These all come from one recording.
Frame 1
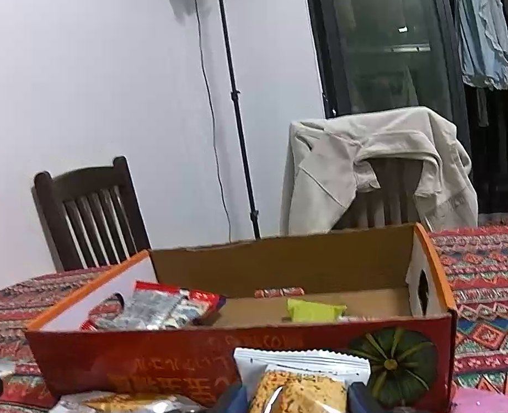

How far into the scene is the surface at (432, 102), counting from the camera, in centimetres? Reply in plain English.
It's 187.3 centimetres away.
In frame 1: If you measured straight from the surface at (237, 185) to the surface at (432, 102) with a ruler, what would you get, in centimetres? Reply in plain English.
I get 104.5 centimetres.
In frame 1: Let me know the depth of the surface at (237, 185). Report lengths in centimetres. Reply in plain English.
Roughly 188.8 centimetres.
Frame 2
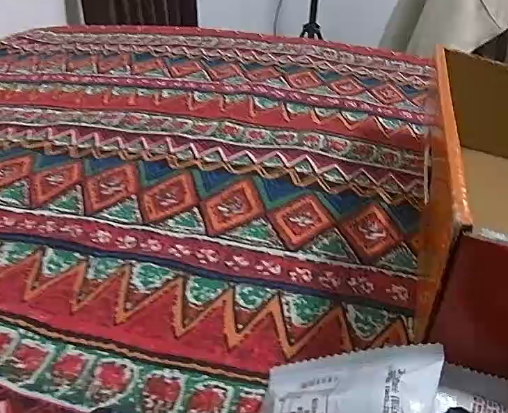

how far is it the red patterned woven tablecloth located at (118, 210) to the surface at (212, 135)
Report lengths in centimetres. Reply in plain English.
approx 9.8 centimetres
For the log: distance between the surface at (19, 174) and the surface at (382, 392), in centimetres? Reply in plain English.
Approximately 24.3 centimetres.
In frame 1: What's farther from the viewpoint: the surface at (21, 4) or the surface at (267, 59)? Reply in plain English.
That's the surface at (267, 59).
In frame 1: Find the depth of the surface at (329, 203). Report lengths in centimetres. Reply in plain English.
Close to 114.3 centimetres.
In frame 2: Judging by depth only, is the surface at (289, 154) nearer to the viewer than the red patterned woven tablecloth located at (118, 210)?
No.
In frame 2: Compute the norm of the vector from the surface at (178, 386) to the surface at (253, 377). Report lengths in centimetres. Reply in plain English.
Straight line: 2.8 centimetres.
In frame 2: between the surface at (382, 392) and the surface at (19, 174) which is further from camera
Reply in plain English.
The surface at (19, 174) is further.
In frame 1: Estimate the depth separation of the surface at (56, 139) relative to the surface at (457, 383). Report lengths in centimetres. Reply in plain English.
I'd say 76.5 centimetres.
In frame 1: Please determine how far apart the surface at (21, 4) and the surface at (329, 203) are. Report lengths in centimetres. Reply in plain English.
Close to 103.9 centimetres.
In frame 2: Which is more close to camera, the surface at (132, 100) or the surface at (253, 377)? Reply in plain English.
The surface at (253, 377) is nearer.
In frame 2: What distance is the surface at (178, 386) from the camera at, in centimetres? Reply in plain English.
The surface at (178, 386) sits about 17.6 centimetres away.
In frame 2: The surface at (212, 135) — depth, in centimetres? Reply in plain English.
Roughly 34.0 centimetres.
